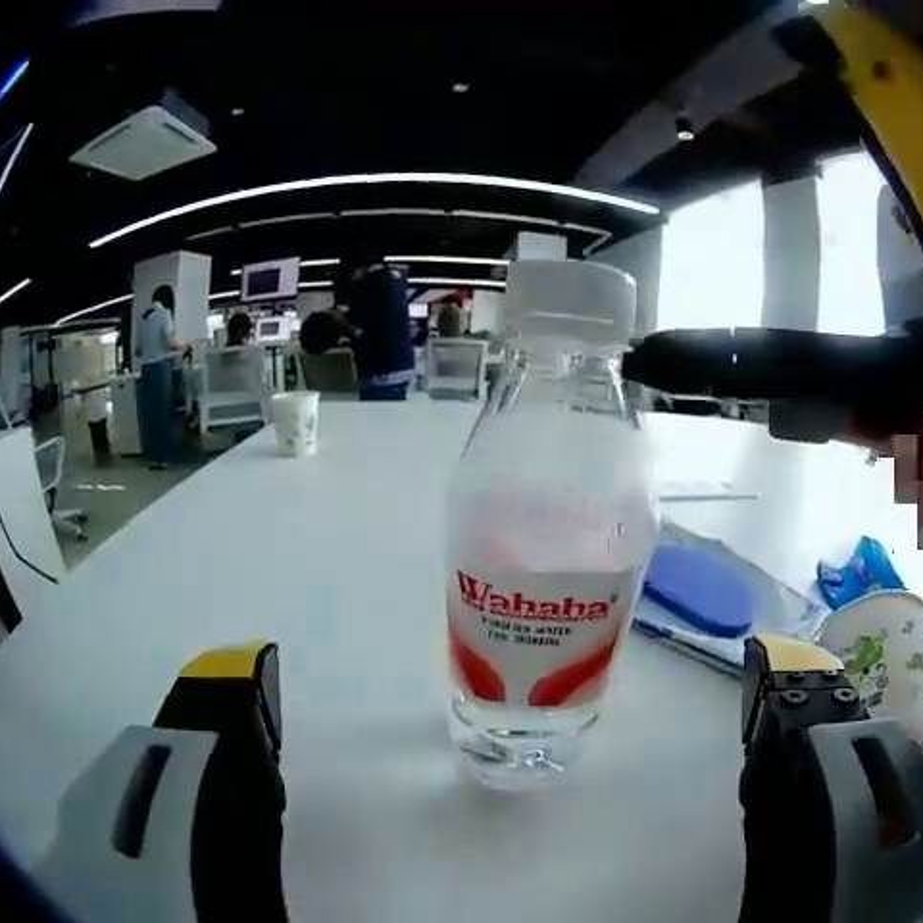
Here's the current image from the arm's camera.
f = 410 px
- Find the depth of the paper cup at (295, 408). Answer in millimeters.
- 495 millimeters
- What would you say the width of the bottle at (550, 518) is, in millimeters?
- 50 millimeters
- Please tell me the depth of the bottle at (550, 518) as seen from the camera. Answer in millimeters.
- 87 millimeters
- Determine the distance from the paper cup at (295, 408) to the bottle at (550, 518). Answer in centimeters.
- 50.6 centimeters
